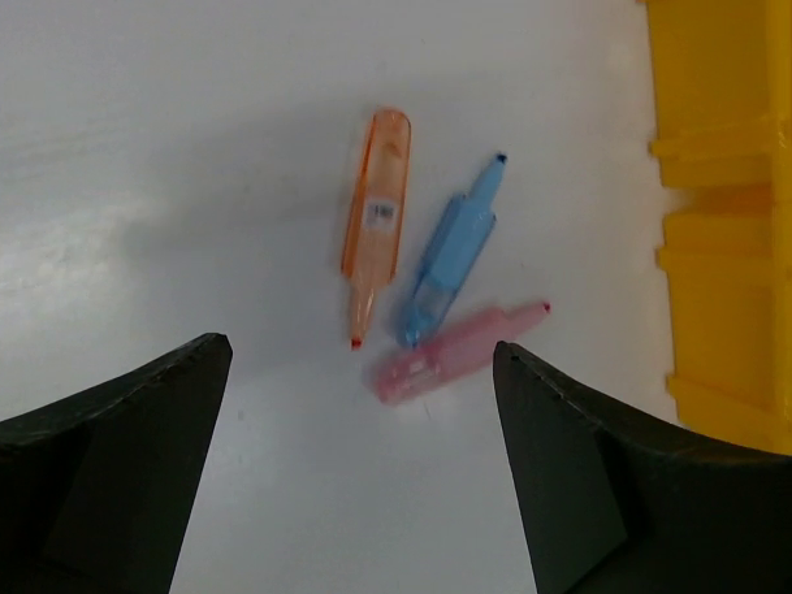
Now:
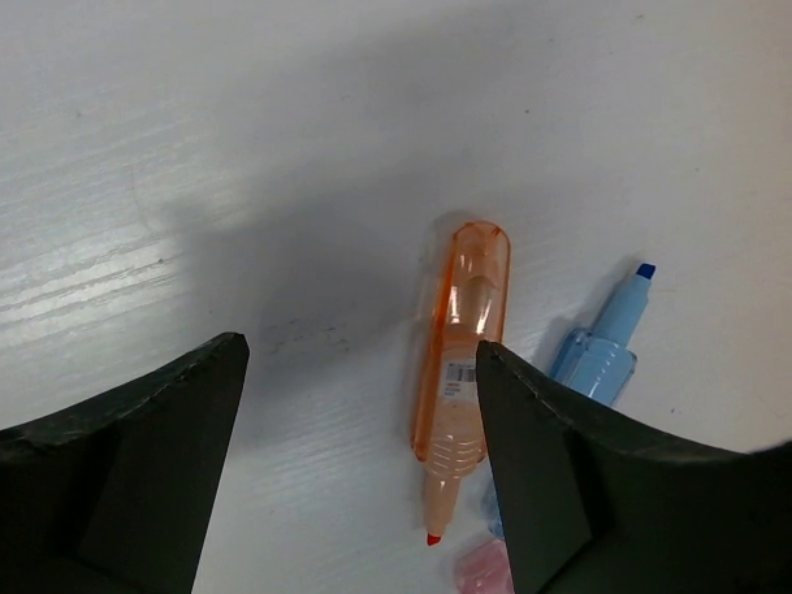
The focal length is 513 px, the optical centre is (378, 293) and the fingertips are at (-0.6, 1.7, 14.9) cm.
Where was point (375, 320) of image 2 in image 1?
[318, 174]
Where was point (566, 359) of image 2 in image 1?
[449, 215]
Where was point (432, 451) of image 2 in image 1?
[356, 270]
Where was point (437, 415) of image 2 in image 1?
[360, 242]
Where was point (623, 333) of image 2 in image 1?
[487, 200]
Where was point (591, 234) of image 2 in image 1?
[465, 128]
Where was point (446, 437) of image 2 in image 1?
[366, 258]
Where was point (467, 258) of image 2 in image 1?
[382, 134]
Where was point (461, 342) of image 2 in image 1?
[377, 191]
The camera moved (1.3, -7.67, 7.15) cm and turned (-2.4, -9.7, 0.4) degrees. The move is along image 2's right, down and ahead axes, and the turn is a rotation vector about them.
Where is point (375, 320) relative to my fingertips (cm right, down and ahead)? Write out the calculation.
Match in image 1: (318, 174)
Lens distortion: small
Corrected for the turn = (318, 174) rotated by (2.4, 9.7, -0.4) degrees = (404, 152)
Disparity in y = 152 − 320 = -168 px
Pixels from centre = 152 − 293 = -141 px
Depth = (focal length × move down − pixels from centre × move ahead) ÷ disparity = (513 × (-7.67) − (-141) × 7.15) ÷ (-168) = (-3934.71 − (-1008.15)) ÷ (-168) = -2926.56 ÷ (-168) = 17.4 cm
Right of the camera = (x − centre x) × depth ÷ focal length = (375 − 378) × 17.4 ÷ 513 = -0.1 cm
Down from the camera = (y − centre y) × depth ÷ focal length = (320 − 293) × 17.4 ÷ 513 = 0.9 cm
From the fingertips = (right, down, depth) − fingertips = (-0.1, 0.9, 17.4) − (-0.6, 1.7, 14.9) = (0.5, -0.8, 2.5) cm
Would the fingertips close on that exact spot? no
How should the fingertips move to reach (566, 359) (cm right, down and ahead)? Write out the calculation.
Match in image 1: (449, 215)
Lens distortion: small
Corrected for the turn = (449, 215) rotated by (2.4, 9.7, -0.4) degrees = (541, 188)
Disparity in y = 188 − 359 = -171 px
Pixels from centre = 188 − 293 = -105 px
Depth = (focal length × move down − pixels from centre × move ahead) ÷ disparity = (513 × (-7.67) − (-105) × 7.15) ÷ (-171) = (-3934.71 − (-750.75)) ÷ (-171) = -3183.96 ÷ (-171) = 18.6 cm
Right of the camera = (x − centre x) × depth ÷ focal length = (566 − 378) × 18.6 ÷ 513 = 6.8 cm
Down from the camera = (y − centre y) × depth ÷ focal length = (359 − 293) × 18.6 ÷ 513 = 2.4 cm
From the fingertips = (right, down, depth) − fingertips = (6.8, 2.4, 18.6) − (-0.6, 1.7, 14.9) = (7.4, 0.7, 3.7) cm
Would the fingertips close on that exact spot? no
